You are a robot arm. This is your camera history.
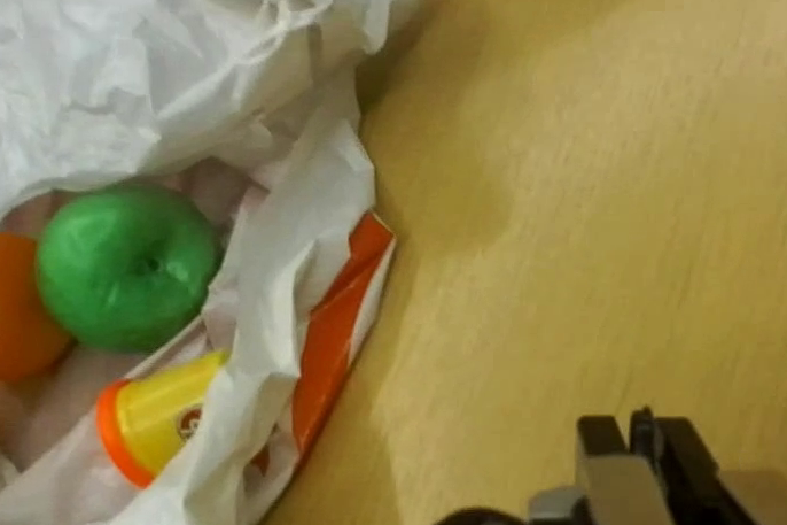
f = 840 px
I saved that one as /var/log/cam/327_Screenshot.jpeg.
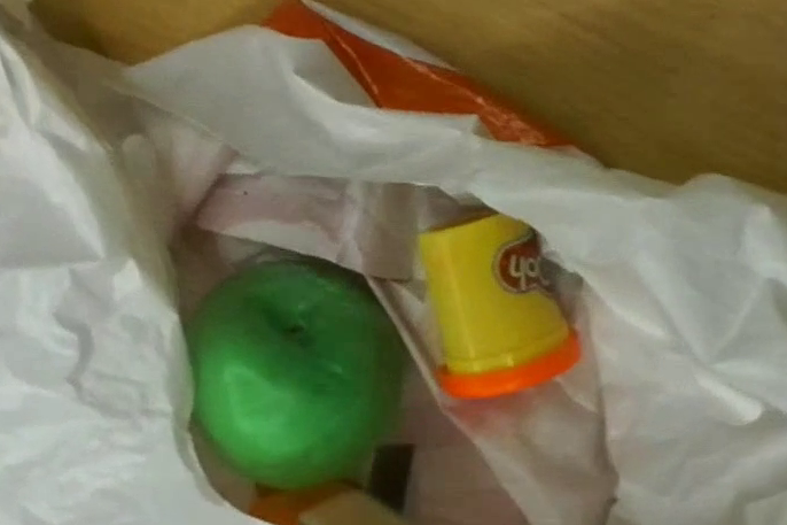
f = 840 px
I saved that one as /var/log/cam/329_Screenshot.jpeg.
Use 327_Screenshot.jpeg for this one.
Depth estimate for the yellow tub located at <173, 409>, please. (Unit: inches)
Looks like 13.7 inches.
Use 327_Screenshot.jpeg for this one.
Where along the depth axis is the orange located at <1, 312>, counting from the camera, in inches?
16.5 inches or so.
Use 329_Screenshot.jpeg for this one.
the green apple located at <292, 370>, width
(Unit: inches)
I'd say 2.9 inches.
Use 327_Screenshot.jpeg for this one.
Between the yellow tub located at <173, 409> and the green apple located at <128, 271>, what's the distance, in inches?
It comes to 2.7 inches.
